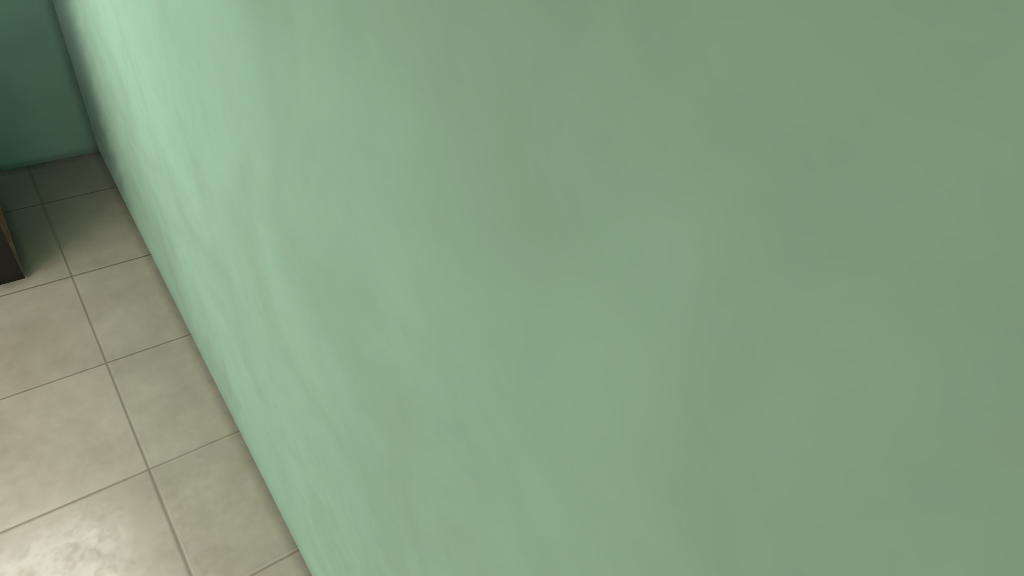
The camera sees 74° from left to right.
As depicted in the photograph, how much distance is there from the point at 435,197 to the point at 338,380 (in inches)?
22.71

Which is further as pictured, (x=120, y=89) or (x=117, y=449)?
(x=117, y=449)

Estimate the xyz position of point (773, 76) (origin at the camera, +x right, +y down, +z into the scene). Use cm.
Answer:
(12.0, -9.7, 31.4)

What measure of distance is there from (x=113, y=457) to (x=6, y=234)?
3.518 feet

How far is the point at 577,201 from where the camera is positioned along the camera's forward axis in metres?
0.459

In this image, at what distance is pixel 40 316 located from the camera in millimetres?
2608

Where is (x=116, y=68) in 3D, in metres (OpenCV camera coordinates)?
(-1.137, -0.631, 1.968)

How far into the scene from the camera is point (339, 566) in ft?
5.476

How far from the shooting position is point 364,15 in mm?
621

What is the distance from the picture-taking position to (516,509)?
0.705m

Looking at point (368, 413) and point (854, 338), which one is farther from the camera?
point (368, 413)

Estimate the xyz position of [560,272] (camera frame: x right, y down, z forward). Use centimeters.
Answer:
(3.6, -1.1, 50.3)

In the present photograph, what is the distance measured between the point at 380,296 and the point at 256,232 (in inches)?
20.48

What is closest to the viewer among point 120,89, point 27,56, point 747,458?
point 747,458

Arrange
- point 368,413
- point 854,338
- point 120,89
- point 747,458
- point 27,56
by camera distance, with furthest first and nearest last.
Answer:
point 27,56 → point 120,89 → point 368,413 → point 747,458 → point 854,338

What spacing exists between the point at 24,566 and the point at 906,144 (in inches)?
98.51

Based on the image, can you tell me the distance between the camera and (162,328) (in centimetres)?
266.3

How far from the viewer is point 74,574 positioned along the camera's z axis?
201.1 centimetres

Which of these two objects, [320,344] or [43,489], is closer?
[320,344]

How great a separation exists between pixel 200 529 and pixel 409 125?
6.555 ft

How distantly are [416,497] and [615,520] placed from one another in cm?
48.5

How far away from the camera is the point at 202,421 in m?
2.418

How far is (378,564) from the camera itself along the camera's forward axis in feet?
4.304
